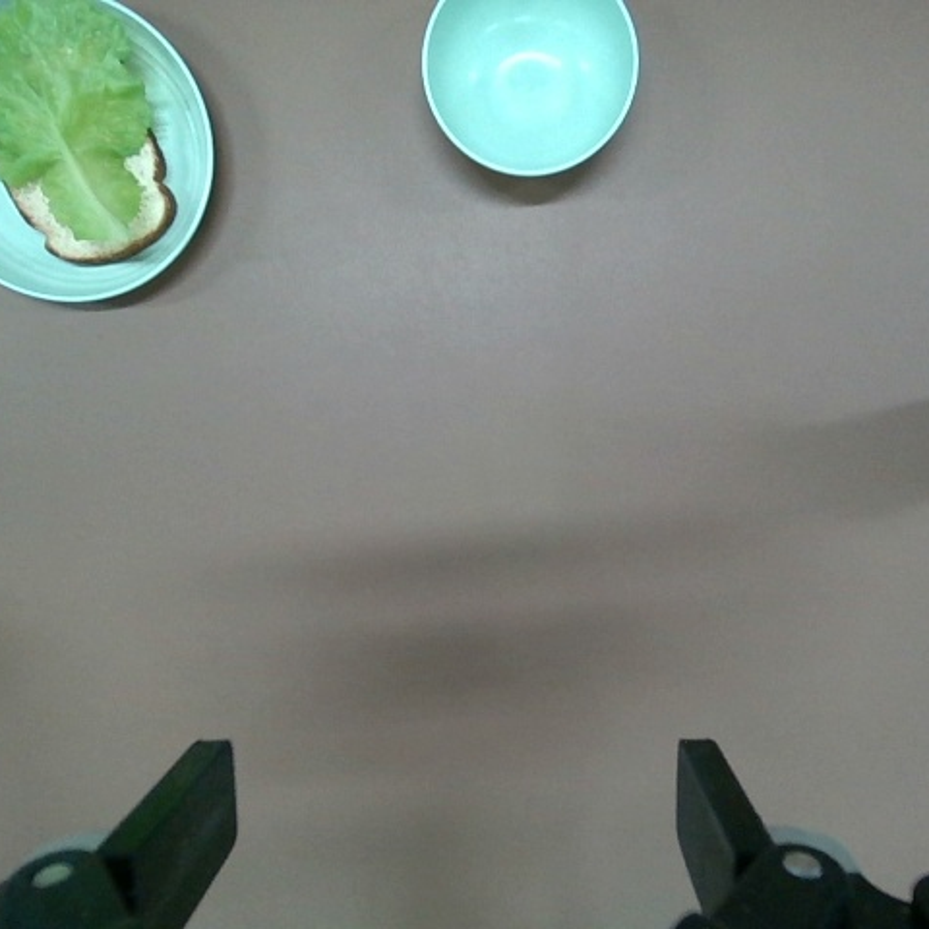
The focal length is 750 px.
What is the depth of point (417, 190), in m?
0.523
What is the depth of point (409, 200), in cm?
52.4
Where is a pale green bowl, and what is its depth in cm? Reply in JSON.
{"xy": [531, 78], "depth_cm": 50.8}
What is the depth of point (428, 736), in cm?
58.3
